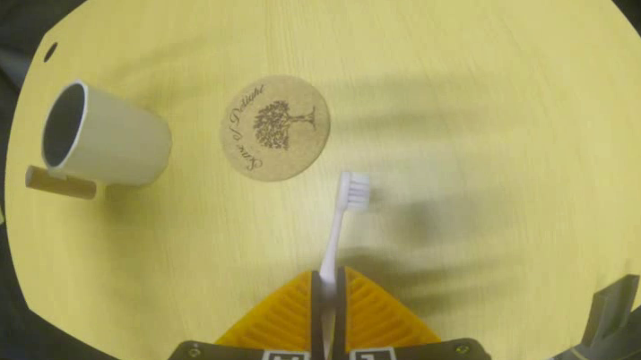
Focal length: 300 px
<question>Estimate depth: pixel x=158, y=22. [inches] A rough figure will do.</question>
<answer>11</answer>
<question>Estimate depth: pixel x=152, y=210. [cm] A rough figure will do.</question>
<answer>23</answer>
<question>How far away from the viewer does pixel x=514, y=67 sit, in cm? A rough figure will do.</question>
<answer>19</answer>
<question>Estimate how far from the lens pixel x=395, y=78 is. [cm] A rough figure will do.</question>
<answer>21</answer>
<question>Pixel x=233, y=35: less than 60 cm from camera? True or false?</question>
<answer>true</answer>
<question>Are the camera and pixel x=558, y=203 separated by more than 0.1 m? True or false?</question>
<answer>true</answer>
